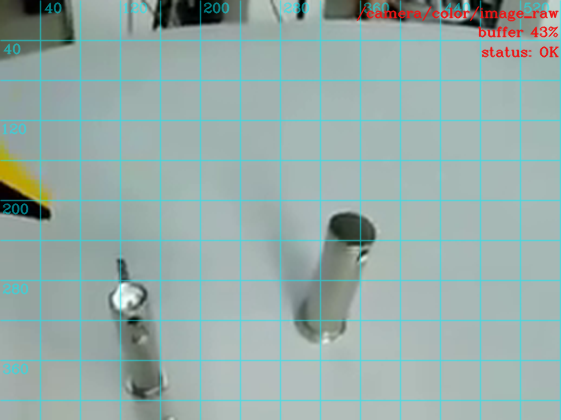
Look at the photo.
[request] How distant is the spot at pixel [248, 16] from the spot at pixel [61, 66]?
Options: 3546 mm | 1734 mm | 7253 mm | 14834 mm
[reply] 1734 mm
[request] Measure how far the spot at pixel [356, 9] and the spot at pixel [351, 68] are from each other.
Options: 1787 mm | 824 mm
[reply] 1787 mm
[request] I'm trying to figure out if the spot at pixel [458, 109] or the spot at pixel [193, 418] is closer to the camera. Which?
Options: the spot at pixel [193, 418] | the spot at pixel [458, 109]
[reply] the spot at pixel [193, 418]
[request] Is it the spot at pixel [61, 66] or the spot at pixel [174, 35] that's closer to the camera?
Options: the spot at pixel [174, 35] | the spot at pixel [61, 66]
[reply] the spot at pixel [61, 66]
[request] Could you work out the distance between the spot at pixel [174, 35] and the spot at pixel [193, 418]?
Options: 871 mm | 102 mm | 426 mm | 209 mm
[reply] 426 mm
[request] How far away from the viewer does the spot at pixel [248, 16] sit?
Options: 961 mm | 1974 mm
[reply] 1974 mm
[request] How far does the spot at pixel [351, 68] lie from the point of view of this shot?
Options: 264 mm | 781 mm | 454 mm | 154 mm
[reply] 454 mm
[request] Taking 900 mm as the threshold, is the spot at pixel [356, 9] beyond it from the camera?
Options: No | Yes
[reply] Yes
